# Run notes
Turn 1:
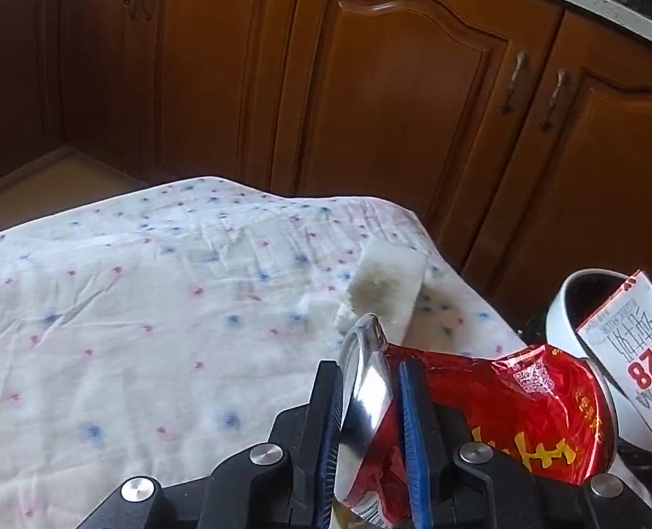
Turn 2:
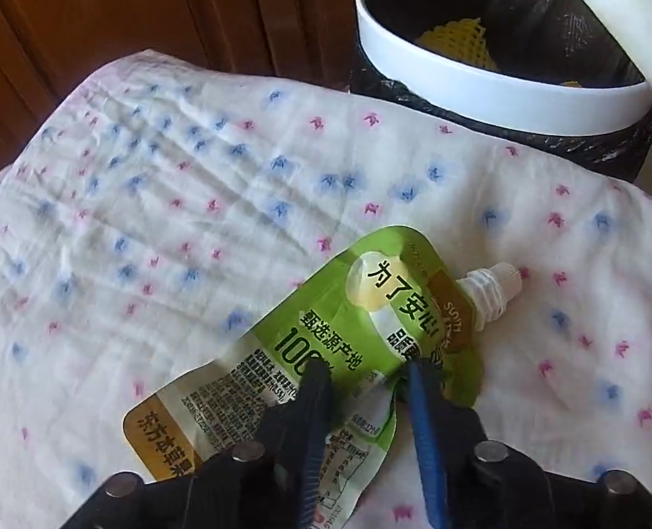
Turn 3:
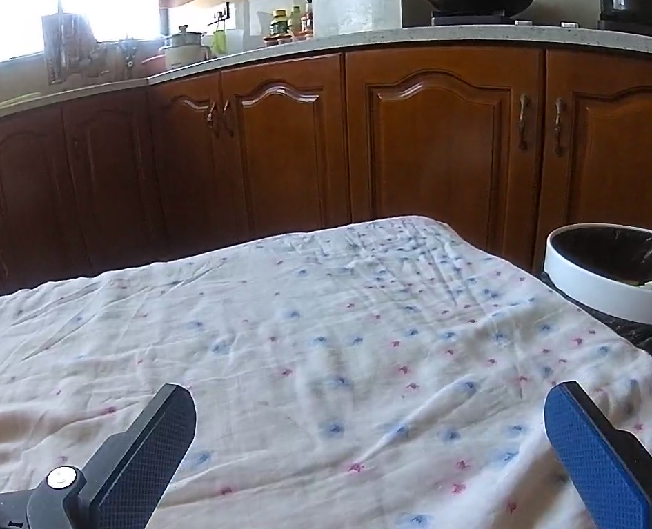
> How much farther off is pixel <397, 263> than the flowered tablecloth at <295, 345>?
4.7 inches
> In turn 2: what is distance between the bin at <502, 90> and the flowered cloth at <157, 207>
6.3 inches
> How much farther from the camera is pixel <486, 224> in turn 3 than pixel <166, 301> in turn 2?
27.7 inches
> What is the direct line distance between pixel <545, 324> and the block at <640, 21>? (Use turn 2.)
4.1 inches
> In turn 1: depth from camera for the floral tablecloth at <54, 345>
9.7 inches
